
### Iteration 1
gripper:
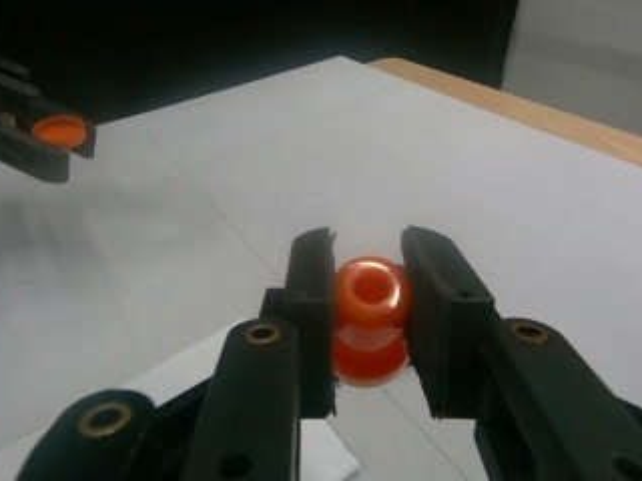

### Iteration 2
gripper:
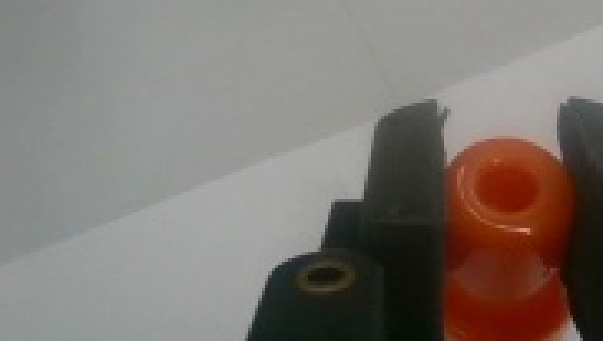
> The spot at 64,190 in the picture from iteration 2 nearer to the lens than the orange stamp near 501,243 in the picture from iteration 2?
No
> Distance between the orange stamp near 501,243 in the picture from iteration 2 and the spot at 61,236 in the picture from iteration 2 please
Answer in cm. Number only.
10.9
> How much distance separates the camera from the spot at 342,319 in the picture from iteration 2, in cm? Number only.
6.3
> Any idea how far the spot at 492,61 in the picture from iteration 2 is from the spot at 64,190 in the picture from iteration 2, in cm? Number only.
9.9
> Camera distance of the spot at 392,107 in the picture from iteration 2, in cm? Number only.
16.1
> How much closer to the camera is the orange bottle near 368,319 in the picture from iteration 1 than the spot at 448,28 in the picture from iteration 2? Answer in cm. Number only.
8.2
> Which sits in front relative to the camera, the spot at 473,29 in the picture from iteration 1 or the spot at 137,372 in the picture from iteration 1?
spot at 137,372 in the picture from iteration 1
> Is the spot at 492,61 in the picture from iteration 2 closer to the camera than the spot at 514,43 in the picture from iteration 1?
Yes
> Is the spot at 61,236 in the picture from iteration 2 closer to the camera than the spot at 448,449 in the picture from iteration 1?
Yes
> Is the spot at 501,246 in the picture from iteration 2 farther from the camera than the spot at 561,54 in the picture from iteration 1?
No
